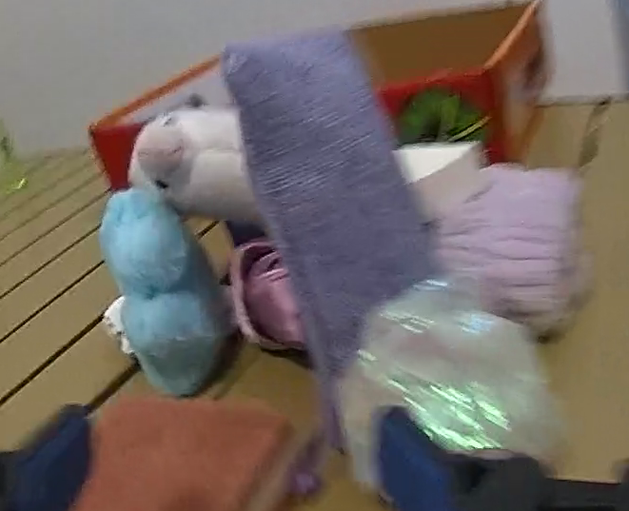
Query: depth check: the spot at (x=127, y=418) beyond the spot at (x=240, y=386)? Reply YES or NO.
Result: NO.
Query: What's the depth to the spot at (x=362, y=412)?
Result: 19.6 centimetres.
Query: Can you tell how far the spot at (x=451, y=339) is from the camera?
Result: 19.1 centimetres.
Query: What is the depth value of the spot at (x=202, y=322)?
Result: 29.6 centimetres.
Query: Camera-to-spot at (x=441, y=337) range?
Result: 19.0 centimetres.
